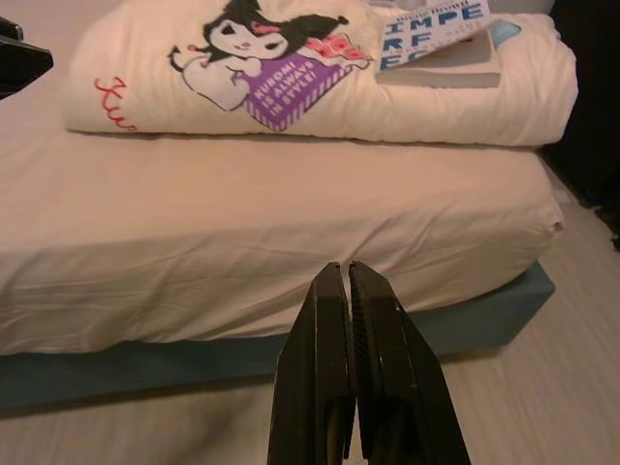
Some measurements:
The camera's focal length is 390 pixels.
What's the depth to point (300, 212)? 435 millimeters
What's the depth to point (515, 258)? 486 millimeters
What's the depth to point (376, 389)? 69 millimeters
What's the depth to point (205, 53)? 487 millimeters
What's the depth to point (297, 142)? 509 millimeters
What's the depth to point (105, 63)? 500 millimeters
